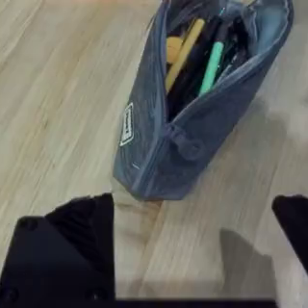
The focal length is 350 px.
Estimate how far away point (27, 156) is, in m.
0.366
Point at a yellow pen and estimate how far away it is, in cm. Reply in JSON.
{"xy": [185, 48], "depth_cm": 35.1}
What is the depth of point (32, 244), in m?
0.148
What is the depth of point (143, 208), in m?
0.341
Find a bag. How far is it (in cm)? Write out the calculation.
Pixel: (194, 126)
Endpoints: (141, 58), (241, 115)
Span in the image = sqrt((241 - 141)^2 + (115 - 58)^2) = 115 px
Physical span ≈ 10.2 cm
Depth = focal length * physical span / span in the image = 350 * 10.2 / 115 = 31.0 cm
